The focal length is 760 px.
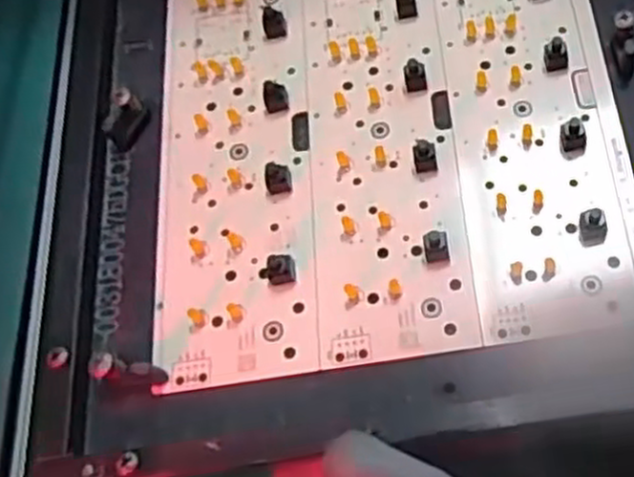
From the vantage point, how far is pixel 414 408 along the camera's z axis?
9.52 inches

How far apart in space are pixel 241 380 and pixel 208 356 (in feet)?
0.05

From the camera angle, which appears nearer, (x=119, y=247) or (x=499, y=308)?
(x=499, y=308)

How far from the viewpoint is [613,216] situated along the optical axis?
245 mm

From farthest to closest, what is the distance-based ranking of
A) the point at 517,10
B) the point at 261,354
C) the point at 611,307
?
1. the point at 517,10
2. the point at 261,354
3. the point at 611,307

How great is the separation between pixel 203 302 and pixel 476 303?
3.69 inches

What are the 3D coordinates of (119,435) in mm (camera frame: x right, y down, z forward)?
(-61, 62, 259)

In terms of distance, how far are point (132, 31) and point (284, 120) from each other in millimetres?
82

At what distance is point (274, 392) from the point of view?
0.25 meters

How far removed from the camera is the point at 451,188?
0.870ft

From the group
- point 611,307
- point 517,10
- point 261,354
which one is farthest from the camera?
point 517,10

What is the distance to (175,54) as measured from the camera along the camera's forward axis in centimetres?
31.6

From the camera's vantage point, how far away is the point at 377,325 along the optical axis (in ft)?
0.83

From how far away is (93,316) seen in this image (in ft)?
0.92

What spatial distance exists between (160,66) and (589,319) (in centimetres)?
19.6

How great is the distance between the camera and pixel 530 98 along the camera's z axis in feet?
0.89

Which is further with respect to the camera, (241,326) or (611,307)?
(241,326)

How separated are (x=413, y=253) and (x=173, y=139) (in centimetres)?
10.5

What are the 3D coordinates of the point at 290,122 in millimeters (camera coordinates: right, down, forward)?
(-9, -44, 292)

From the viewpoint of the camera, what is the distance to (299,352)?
0.26 meters

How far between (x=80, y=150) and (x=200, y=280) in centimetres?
7.3

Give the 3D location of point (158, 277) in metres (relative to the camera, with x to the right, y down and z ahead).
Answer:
(-0.053, 0.013, 0.280)

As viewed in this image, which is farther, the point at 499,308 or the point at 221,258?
the point at 221,258
